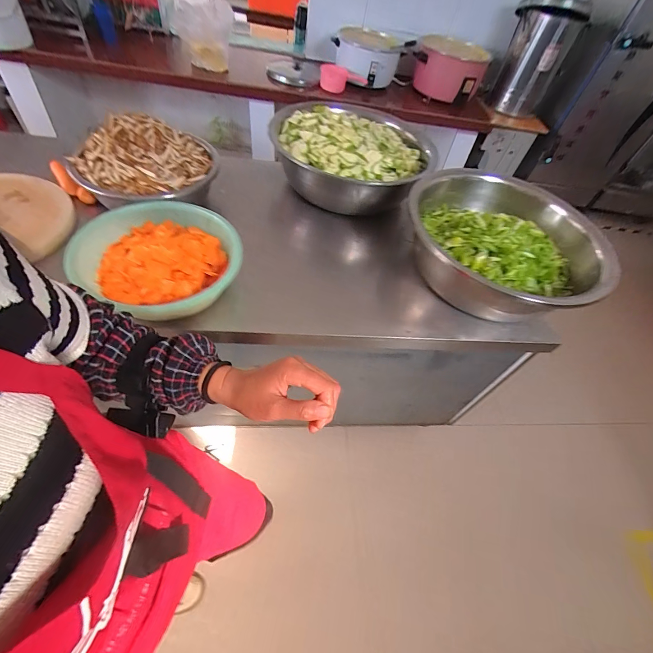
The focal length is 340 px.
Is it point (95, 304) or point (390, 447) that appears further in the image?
point (390, 447)

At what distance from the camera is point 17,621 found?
170 millimetres

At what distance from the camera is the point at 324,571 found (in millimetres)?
1291

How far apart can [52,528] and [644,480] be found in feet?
7.626

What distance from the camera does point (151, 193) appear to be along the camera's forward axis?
0.874m

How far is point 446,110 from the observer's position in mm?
2296

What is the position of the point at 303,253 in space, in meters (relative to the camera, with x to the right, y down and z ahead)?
(-0.077, -0.244, 1.118)

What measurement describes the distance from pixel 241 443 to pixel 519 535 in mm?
1244

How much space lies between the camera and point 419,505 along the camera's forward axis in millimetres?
1458

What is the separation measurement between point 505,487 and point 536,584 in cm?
35.1

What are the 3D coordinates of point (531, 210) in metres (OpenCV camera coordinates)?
(0.668, -0.377, 1.094)

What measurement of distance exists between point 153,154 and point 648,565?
2.376m

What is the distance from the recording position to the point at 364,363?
97.8cm

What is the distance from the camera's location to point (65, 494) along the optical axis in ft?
0.643

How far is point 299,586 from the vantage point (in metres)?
1.251

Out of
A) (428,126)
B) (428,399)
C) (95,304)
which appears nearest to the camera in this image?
(95,304)

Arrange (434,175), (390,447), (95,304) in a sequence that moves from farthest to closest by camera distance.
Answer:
1. (390,447)
2. (434,175)
3. (95,304)

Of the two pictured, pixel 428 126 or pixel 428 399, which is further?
pixel 428 126

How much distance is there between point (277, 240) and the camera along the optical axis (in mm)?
1183

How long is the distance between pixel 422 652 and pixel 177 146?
178.5 cm

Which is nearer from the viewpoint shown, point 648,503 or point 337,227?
point 337,227

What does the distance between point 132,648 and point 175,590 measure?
0.065 m

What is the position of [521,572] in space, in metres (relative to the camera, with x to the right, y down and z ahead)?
(0.785, 0.993, 1.354)
